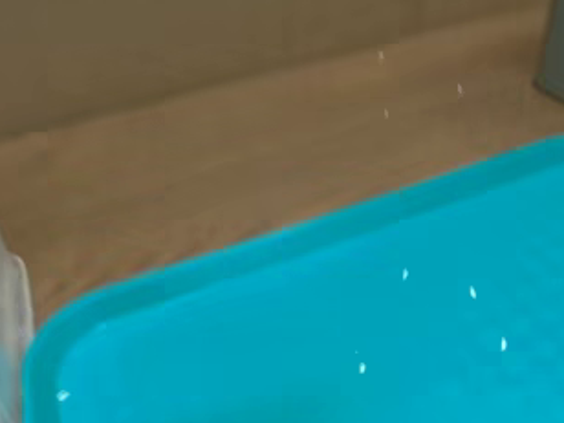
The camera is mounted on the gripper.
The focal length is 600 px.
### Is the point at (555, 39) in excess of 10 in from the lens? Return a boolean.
true

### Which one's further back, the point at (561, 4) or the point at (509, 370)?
point at (561, 4)

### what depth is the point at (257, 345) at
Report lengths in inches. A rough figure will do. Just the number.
13

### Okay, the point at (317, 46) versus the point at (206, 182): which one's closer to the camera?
point at (206, 182)

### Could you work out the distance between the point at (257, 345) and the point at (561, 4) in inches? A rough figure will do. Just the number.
14

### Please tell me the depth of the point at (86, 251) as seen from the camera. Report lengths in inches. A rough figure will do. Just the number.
16

